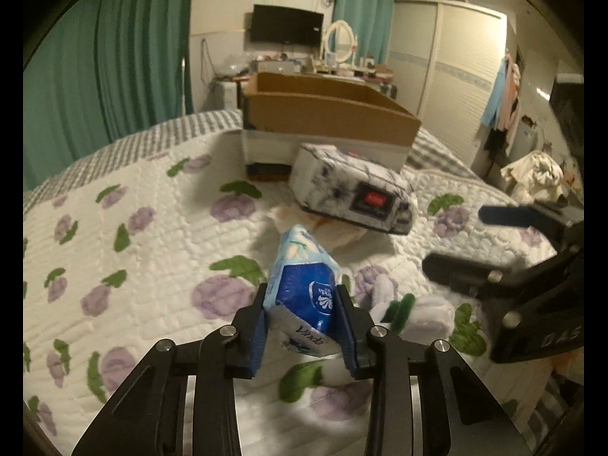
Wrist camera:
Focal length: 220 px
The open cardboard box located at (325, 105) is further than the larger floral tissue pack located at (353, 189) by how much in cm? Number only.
3.0
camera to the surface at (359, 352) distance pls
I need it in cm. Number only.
6.5
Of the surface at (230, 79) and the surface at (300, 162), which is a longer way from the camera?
surface at (230, 79)
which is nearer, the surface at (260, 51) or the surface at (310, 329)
surface at (310, 329)
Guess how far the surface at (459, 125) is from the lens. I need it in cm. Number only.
152.8
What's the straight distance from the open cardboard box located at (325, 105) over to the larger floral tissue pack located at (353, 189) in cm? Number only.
10.4
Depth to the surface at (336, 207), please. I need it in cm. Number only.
16.9
